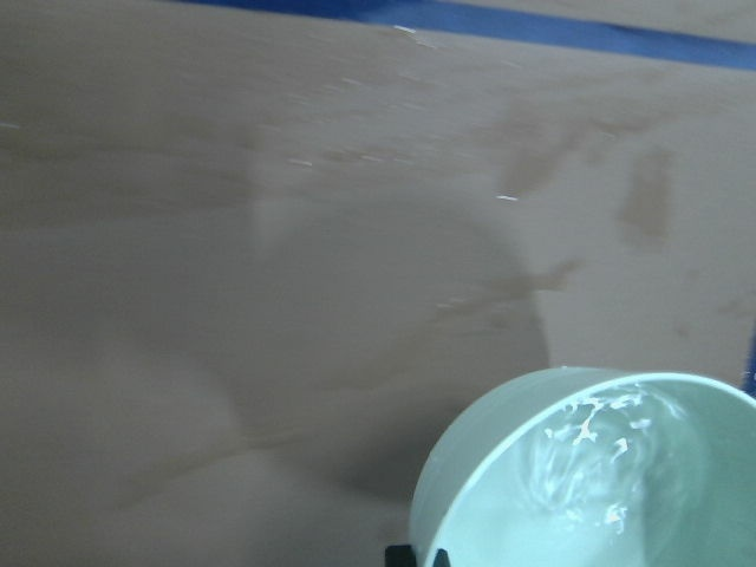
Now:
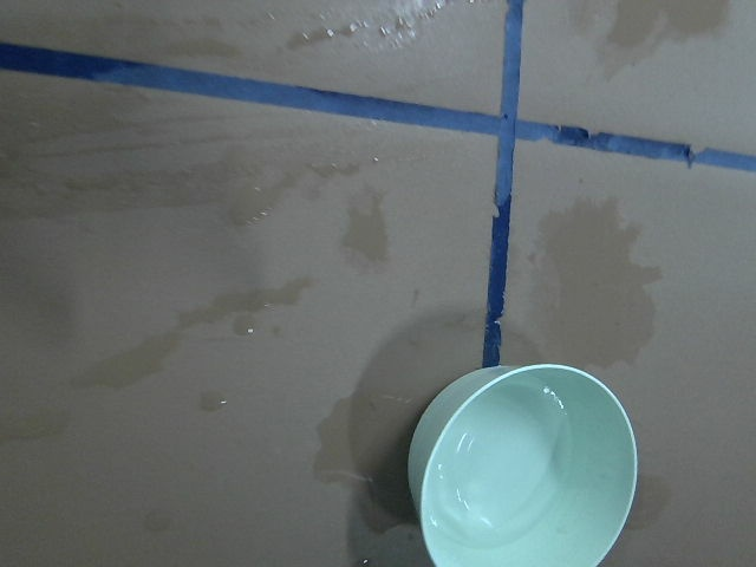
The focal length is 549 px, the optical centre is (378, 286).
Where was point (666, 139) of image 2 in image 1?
out of view
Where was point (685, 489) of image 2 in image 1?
out of view
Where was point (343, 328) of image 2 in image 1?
[610, 316]
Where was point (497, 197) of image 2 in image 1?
out of view
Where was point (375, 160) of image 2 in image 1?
[670, 113]
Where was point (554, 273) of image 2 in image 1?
out of view
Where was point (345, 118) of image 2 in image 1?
[643, 61]
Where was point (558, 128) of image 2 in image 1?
out of view
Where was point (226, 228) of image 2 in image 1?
[497, 202]
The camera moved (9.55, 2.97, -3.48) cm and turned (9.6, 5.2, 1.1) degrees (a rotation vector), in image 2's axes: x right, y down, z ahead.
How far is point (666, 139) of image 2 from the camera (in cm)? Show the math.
Match in image 1: out of view, so can't triangulate
Estimated depth ≈ 32.2 cm
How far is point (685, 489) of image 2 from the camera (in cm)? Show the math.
Match in image 1: out of view, so can't triangulate
Estimated depth ≈ 35.0 cm
